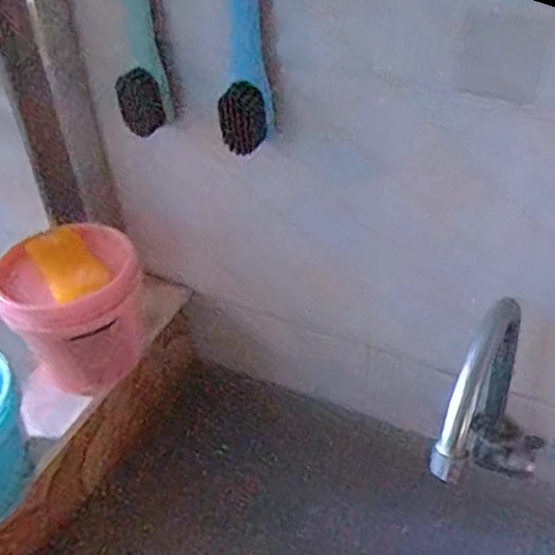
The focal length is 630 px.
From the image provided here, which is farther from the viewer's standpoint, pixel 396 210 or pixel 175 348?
pixel 175 348

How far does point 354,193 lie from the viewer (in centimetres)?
58.6

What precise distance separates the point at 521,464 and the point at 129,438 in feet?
1.301

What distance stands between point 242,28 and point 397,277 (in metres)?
0.279

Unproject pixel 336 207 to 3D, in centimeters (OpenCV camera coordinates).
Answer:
(5.7, -6.8, 60.4)

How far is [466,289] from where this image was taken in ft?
1.924

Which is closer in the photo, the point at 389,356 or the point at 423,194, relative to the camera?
the point at 423,194

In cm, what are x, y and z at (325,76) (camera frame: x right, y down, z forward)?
(3.9, -16.4, 50.6)

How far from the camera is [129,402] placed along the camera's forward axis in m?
0.693

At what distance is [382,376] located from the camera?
2.148ft

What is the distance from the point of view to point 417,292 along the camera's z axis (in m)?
0.618

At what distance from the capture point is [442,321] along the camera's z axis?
0.610 meters

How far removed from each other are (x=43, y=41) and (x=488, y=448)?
22.36 inches

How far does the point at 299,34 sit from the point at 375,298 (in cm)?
27.8

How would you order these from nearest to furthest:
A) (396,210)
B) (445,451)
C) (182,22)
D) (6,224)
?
(445,451)
(182,22)
(396,210)
(6,224)

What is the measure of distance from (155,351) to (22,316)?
0.169m

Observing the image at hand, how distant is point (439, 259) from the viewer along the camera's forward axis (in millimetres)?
586

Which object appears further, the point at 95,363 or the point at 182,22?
the point at 95,363

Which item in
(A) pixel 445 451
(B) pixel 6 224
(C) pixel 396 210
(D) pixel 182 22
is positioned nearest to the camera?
(A) pixel 445 451

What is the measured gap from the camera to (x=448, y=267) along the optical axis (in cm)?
58.7

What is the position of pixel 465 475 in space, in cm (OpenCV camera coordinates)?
(18.3, 19.2, 61.6)

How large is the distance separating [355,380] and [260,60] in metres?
0.343

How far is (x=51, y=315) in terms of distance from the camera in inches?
22.02
